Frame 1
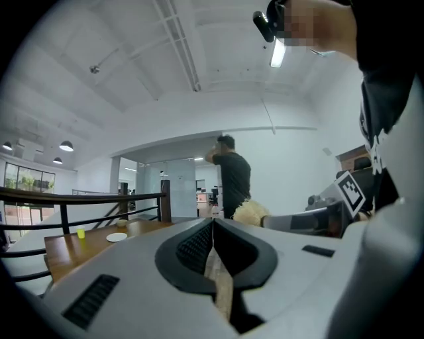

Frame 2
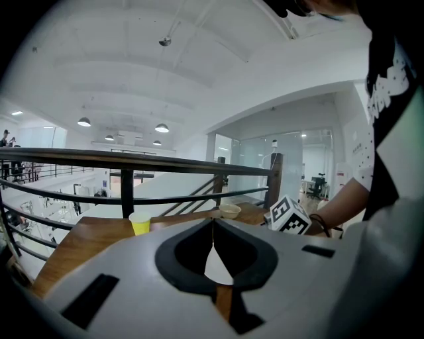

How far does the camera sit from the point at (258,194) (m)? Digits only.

3.42

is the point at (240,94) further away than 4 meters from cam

No

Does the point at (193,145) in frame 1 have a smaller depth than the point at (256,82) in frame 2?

No

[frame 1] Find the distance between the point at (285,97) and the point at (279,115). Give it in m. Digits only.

0.75

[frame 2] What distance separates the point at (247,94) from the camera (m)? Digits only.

1.72

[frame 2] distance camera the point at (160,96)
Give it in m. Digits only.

3.05

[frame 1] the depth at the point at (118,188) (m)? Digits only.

2.97

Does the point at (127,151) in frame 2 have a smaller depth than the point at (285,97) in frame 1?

No

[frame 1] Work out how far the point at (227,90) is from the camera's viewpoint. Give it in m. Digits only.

2.09

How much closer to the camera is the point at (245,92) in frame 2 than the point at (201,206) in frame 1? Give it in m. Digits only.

2.39

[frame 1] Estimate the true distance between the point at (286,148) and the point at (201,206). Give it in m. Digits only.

3.73

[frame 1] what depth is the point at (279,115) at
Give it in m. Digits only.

1.81

